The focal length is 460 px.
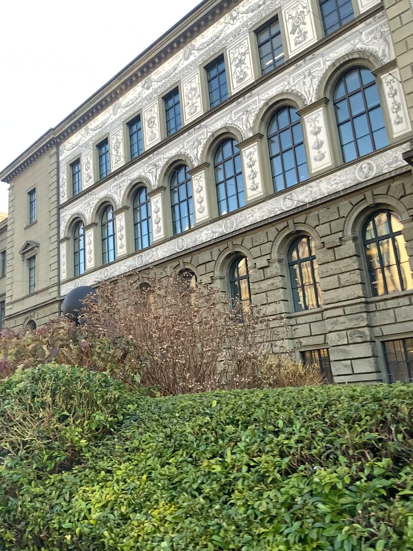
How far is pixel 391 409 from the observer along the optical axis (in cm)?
304

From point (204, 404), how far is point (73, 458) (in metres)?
1.23

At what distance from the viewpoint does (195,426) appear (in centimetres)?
374

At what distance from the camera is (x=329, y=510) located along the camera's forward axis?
7.47 feet

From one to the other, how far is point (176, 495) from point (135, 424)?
1.35 metres

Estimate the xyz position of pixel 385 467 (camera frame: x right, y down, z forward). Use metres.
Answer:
(0.96, 1.05, 2.44)

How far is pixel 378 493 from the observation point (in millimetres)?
2277

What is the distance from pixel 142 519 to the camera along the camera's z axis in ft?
9.44

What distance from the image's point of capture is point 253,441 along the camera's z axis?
10.4 feet

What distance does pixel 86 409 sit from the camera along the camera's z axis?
459 cm

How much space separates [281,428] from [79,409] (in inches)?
87.8

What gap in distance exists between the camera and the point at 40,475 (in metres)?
3.86

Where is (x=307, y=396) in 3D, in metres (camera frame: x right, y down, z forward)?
(0.83, 1.03, 3.74)

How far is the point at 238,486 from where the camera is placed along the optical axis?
8.93 feet

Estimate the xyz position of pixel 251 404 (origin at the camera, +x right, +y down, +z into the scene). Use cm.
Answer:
(39, 114, 387)
